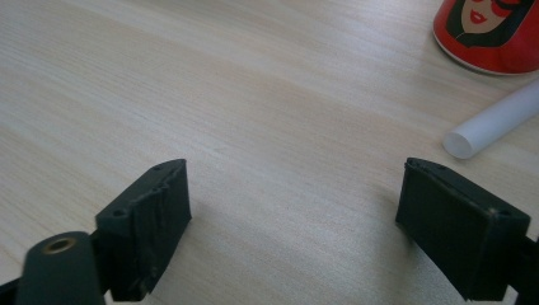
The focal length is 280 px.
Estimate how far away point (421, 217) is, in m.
0.077
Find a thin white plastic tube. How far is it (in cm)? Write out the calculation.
Location: (495, 122)
Edges: (488, 108), (504, 134)
Span in the image = √((504 − 488)² + (134 − 108)²) = 31 px
Actual span ≈ 1.2 cm
Depth = focal length × actual span / span in the image = 280 × 1.2 / 31 = 10.8 cm
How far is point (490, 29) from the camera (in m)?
0.117
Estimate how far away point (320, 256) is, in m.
0.097
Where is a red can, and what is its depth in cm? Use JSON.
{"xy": [486, 28], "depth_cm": 11.8}
